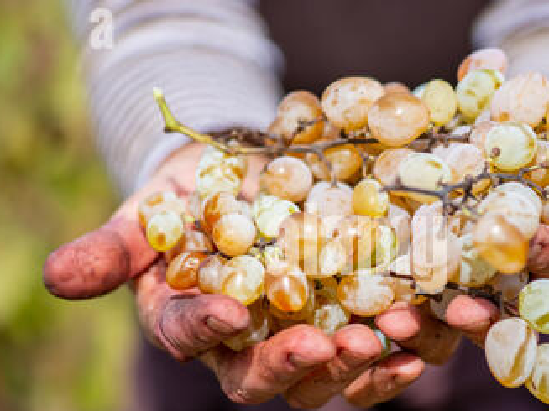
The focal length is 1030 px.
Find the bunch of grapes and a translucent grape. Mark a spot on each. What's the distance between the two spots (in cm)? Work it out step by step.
Bunch of grapes: pixel (402, 210), depth ≈ 37.1 cm
Translucent grape: pixel (511, 351), depth ≈ 34.4 cm
Offset across the image ≈ 6.0 cm
Depth offset = 37.1 − 34.4 = 2.7 cm
Straight-line distance = √(offset across the image² + depth offset²) = √(6.0² + 2.7²) = 6.6 cm
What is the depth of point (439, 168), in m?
0.34
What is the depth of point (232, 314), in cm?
33.7
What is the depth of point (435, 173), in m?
0.34
